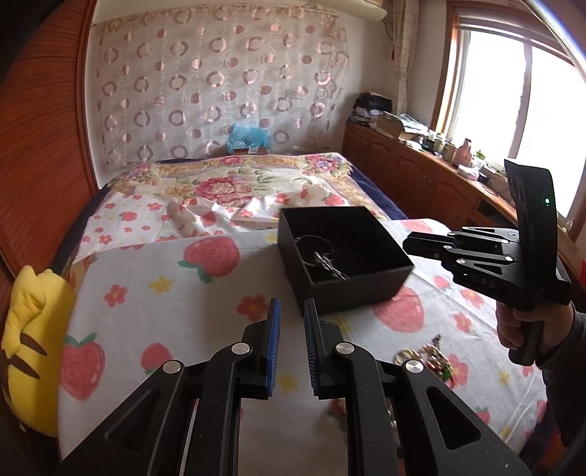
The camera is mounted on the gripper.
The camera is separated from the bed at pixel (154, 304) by 0.7 ft.
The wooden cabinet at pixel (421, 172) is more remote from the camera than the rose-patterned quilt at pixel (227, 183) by 0.9 ft.
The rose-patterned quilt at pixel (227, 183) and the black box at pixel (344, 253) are 2.9 ft apart.
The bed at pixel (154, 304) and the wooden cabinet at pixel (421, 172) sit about 5.4 ft from each other.
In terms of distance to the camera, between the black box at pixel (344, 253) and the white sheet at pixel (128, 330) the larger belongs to the black box.
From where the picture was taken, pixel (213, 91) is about 4.7 ft away.
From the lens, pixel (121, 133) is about 4.3 ft away.
